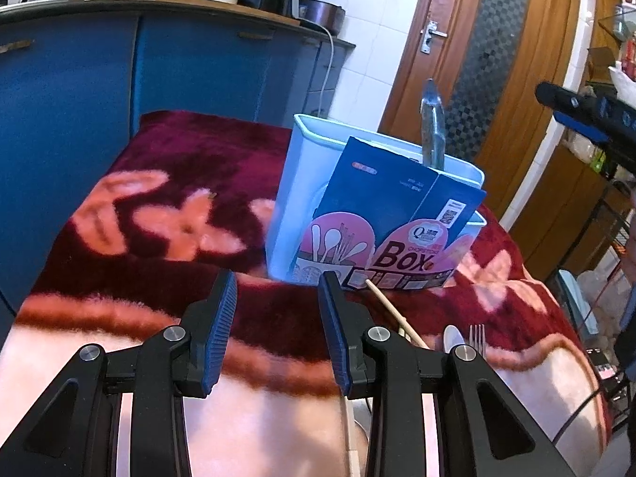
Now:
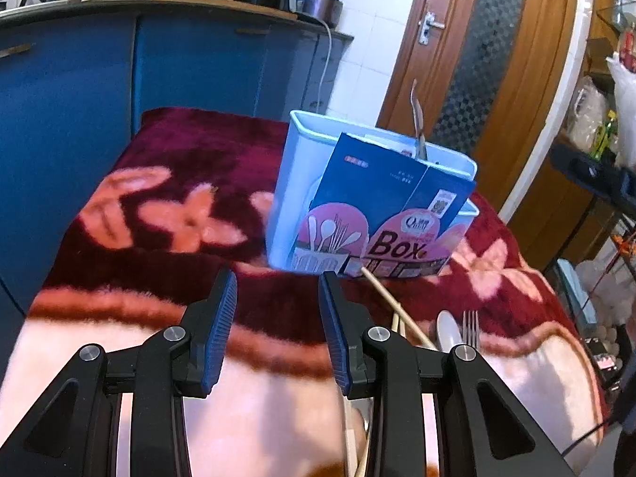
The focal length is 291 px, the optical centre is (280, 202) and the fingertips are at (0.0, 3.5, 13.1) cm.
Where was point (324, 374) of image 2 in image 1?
[326, 393]
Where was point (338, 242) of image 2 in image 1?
[342, 253]
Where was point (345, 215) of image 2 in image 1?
[350, 224]
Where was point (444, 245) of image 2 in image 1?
[451, 256]
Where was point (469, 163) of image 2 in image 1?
[477, 172]
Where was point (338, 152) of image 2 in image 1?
[346, 158]
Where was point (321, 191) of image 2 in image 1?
[326, 198]
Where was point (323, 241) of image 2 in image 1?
[327, 252]
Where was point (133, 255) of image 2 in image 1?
[126, 262]
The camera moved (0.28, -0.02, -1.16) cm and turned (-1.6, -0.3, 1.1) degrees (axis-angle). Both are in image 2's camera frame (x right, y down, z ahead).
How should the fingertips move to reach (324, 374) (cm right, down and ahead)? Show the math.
Match in image 1: (326, 393)
Lens distortion: too large to triangulate
Depth by eye ≈ 15.9 cm
Right of the camera ≈ 2.8 cm
Down from the camera ≈ 10.8 cm
Offset = (right, down, depth) - fingertips = (2.8, 10.8, 15.9) - (0.0, 3.5, 13.1) = (2.8, 7.3, 2.8) cm
If I closed now, would that point be between the fingertips? no
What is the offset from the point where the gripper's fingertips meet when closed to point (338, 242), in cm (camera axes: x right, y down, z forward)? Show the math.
Match in image 1: (342, 253)
Lens distortion: small
Corrected for the turn = (342, 253) rotated by (1.6, 0.3, -1.1) degrees = (344, 244)
Parallax in x = 344 - 338 = 6 px, too small to triangulate
Depth by eye ≈ 21.4 cm
Right of the camera = (x - centre x) · depth / focal length = (338 - 280) · 21.4 / 291 = 4.3 cm
Down from the camera = (y - centre y) · depth / focal length = (242 - 202) · 21.4 / 291 = 2.9 cm
Offset = (right, down, depth) - fingertips = (4.3, 2.9, 21.4) - (0.0, 3.5, 13.1) = (4.3, -0.6, 8.3) cm
If I closed now, would that point be between the fingertips? no
